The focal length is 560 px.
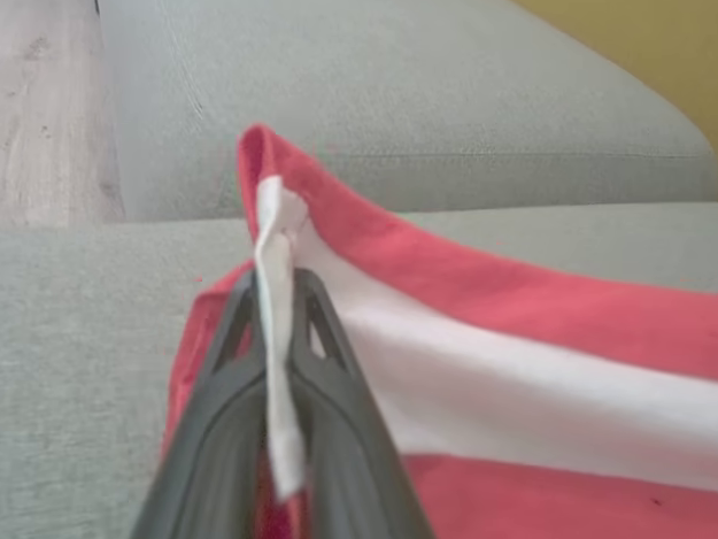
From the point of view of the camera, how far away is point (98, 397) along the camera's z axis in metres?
0.15

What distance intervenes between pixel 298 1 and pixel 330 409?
1.839 ft

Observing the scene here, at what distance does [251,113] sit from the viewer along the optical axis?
407mm

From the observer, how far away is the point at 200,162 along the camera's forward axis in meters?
0.40

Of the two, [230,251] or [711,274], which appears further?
[711,274]

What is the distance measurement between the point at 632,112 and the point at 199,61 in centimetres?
41.0

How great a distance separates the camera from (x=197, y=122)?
41.2 centimetres

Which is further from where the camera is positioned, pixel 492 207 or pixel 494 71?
pixel 494 71

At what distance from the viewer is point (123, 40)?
0.64 m

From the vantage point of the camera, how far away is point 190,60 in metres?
0.46

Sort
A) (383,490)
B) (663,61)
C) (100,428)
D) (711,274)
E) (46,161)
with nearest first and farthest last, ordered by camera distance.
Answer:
1. (383,490)
2. (100,428)
3. (711,274)
4. (663,61)
5. (46,161)

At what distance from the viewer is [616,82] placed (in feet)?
2.06

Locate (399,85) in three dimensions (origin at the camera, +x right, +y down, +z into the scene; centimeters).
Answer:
(3.3, -15.1, 46.5)

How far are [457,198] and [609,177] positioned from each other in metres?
0.16

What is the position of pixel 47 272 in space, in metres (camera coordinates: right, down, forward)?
(-0.115, 0.002, 0.194)

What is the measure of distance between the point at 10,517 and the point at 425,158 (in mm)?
373

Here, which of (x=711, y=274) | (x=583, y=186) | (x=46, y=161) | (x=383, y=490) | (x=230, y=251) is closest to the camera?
(x=383, y=490)

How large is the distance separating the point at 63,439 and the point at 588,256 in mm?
248

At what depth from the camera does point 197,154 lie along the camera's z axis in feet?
1.32

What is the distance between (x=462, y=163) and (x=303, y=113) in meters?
0.13

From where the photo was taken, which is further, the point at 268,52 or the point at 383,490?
the point at 268,52

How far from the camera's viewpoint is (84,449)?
142mm

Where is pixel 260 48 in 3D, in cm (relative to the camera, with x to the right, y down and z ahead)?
(-8.3, -18.8, 46.5)
